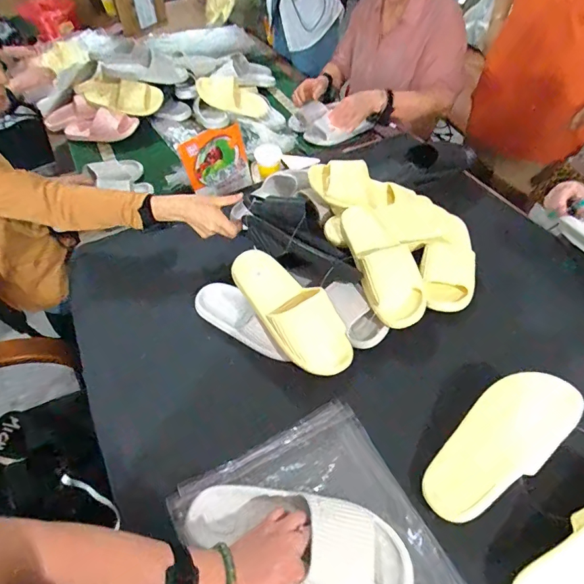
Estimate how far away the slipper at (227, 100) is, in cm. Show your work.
Edges: (195, 83), (268, 107)
Actual size across the view ≈ 27.3 cm
Apparent size = √((268 - 195)² + (107 - 83)²) = 77 px
Focal length ≈ 410 px
Distance from the camera = focal length × actual size / apparent size = 410 × 27.3 / 77 = 145.4 cm
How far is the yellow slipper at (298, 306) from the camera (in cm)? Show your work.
Edges: (252, 249), (336, 374)
Actual size across the view ≈ 25.9 cm
Apparent size = √((336 - 252)² + (374 - 249)²) = 151 px
Distance from the camera = focal length × actual size / apparent size = 410 × 25.9 / 151 = 70.3 cm
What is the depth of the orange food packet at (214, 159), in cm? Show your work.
Edges: (207, 129), (224, 195)
Actual size across the view ≈ 17.1 cm
Apparent size = √((224 - 207)² + (195 - 129)²) = 68 px
Distance from the camera = focal length × actual size / apparent size = 410 × 17.1 / 68 = 103.1 cm
